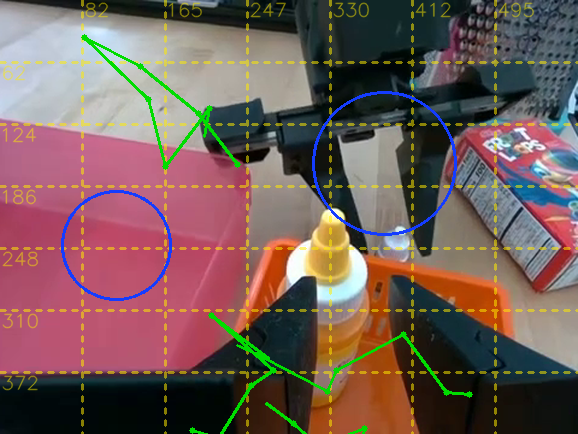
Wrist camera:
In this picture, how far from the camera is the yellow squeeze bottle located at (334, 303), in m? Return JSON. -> {"answer_m": 0.12}
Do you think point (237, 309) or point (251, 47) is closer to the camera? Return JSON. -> {"answer": "point (237, 309)"}
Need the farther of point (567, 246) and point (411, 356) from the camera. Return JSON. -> {"answer": "point (567, 246)"}
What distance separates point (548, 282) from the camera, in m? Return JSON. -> {"answer_m": 0.22}
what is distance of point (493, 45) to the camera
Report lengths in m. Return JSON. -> {"answer_m": 0.31}
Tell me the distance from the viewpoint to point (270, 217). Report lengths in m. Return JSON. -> {"answer_m": 0.28}
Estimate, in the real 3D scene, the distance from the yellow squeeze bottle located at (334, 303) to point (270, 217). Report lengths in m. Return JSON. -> {"answer_m": 0.16}
